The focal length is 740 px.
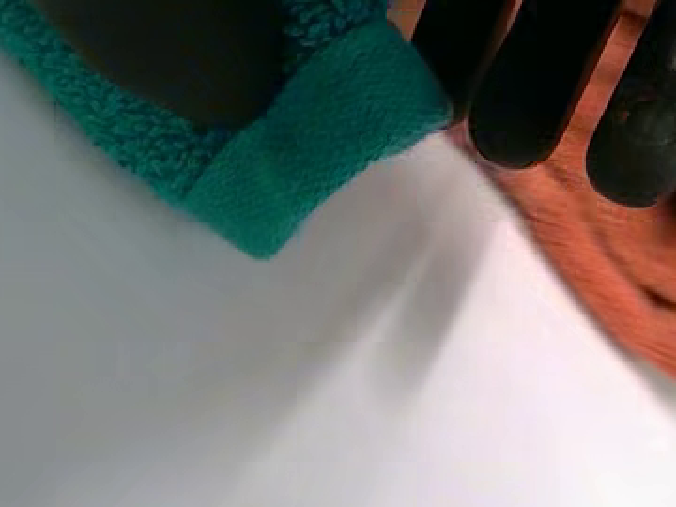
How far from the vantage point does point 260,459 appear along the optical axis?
0.459ft

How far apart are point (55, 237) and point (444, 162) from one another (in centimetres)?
10.6

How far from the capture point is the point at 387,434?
0.519 ft

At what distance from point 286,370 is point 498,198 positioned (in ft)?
0.296

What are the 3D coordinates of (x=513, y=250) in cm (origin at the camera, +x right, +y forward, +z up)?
(4.9, 20.4, 0.1)

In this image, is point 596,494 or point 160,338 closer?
point 160,338

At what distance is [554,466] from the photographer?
0.607 feet

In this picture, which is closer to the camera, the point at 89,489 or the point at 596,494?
the point at 89,489

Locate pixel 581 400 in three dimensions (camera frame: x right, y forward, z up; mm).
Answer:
(66, 200, -40)

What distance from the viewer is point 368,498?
151 mm

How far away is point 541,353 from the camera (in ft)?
0.644

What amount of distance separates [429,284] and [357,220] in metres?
0.024

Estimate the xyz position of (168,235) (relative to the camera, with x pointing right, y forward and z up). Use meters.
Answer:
(-0.032, 0.144, 0.004)

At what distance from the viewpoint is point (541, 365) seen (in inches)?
7.66

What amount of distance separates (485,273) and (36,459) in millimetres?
116

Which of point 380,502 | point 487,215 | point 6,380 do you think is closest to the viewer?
point 6,380

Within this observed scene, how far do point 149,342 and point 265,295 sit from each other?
0.086 ft

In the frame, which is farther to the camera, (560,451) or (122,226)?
(560,451)

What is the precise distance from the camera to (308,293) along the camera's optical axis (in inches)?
6.24

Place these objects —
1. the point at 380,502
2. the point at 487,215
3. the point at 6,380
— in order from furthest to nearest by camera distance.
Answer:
1. the point at 487,215
2. the point at 380,502
3. the point at 6,380

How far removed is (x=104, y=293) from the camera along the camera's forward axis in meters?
0.133

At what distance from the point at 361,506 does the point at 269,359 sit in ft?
0.111

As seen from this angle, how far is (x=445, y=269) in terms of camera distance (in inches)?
7.32
